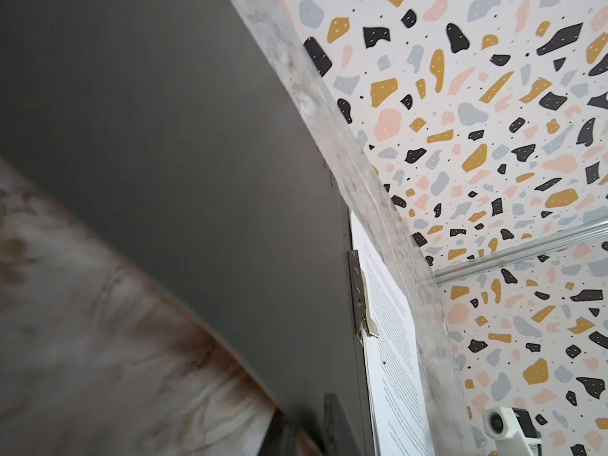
Need depth of pixel (459,346) from the camera. Report lengths in inches. Use a full sentence.
The image puts pixel (459,346) at a depth of 29.6 inches.
Depth reading at pixel (253,74) in inches? Use a full sentence.
From the viewpoint of this photo, pixel (253,74) is 10.5 inches away.
Please estimate how far pixel (253,74) lies from pixel (281,153). Report lengths in inches. Use a full sentence.
Measured point to point, pixel (253,74) and pixel (281,153) are 2.9 inches apart.
What's the distance to pixel (281,153) from the camera position in inches? Use a full sentence.
The depth at pixel (281,153) is 9.9 inches.
What's the distance from my viewpoint to pixel (271,68) in inches? Use a full sentence.
Measured from the camera, pixel (271,68) is 13.0 inches away.
Is it the case that pixel (478,41) is closer to the camera than pixel (270,84)? True or false?
False
In this image, is pixel (355,325) over 14 inches away from the camera? True or false?
False
